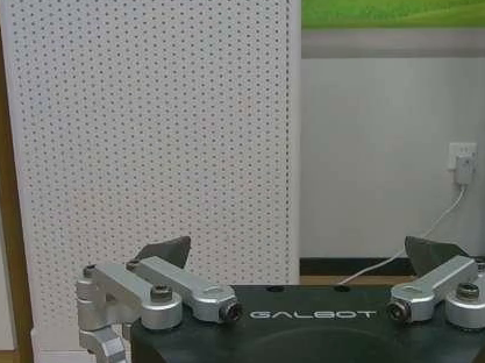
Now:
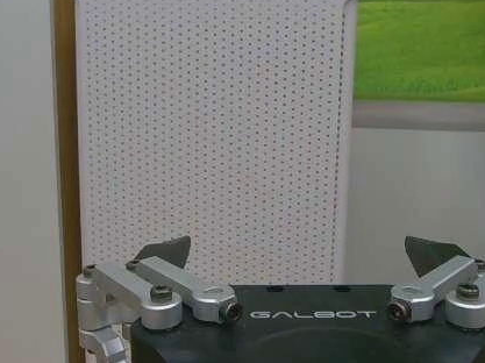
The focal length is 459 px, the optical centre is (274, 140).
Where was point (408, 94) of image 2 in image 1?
[359, 21]
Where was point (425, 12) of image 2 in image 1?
out of view
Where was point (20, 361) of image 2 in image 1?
out of view
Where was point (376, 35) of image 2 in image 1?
out of view
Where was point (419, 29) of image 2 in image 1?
out of view
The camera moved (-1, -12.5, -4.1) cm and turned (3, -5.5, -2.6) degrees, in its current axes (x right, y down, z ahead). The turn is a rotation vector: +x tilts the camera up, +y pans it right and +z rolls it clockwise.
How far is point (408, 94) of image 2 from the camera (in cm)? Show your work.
In image 1: (359, 21)
Lens distortion: small
Corrected for the turn = (359, 21) rotated by (-3, 5.5, 2.6) degrees = (409, 49)
Shift in y = 49 − 94 = -45 px
Pixels from centre = 49 − 140 = -91 px
Depth = (focal length × move down − pixels from centre × move ahead) ÷ shift = (459 × (-12.5) − (-91) × (-4.1)) ÷ (-45) = (-5737.5 − 373.1) ÷ (-45) = -6110.6 ÷ (-45) = 135.8 cm
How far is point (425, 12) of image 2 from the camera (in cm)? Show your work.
In image 1: out of view, so can't triangulate
Depth ≈ 129.7 cm
